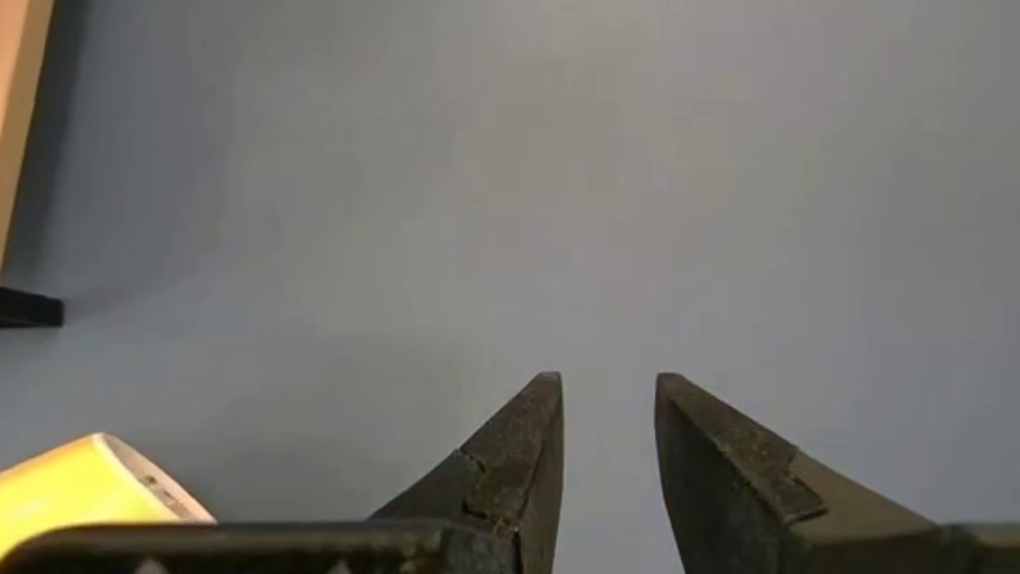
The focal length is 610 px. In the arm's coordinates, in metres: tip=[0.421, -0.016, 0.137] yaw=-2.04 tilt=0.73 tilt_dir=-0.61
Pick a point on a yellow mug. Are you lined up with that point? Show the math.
Yellow mug: at (90, 483)
Going straight down, the gripper lands at: (540, 468)
Error right in the image ≈ -0.135 m
Error up in the image ≈ -0.011 m
Image right, in the arm's axes = (cos(yaw), sin(yaw)) = (cos(-2.04), sin(-2.04)) = (-0.452, -0.892)
Image up, in the arm's axes = (-sin(yaw), cos(yaw)) = (0.892, -0.452)
Move = error right × image right + error up × image up = -0.135 × (-0.452, -0.892) + (-0.011) × (0.892, -0.452) = (0.051, 0.125) m
Goal = tip + move = (0.421, -0.016) + (0.051, 0.125) = (0.472, 0.109) m
Length of the move = √(0.051² + 0.125²) = 0.135 m
Lined up (within 0.02 m)? 0.135 ≥ 0.02, so no
